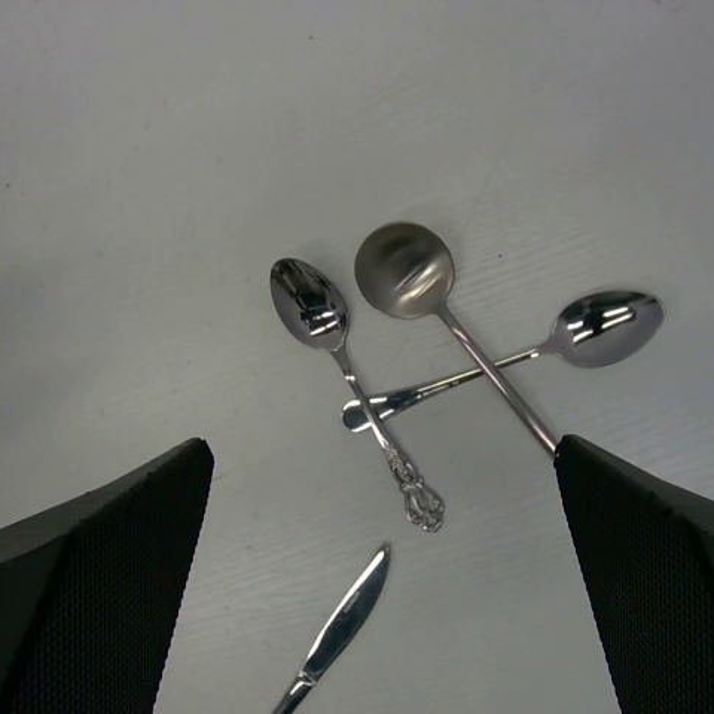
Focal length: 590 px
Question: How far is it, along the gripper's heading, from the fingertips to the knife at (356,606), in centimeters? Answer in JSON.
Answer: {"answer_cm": 2.4}

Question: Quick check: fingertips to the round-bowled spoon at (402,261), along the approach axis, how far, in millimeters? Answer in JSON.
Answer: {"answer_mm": 140}

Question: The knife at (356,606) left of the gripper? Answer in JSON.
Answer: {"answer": true}

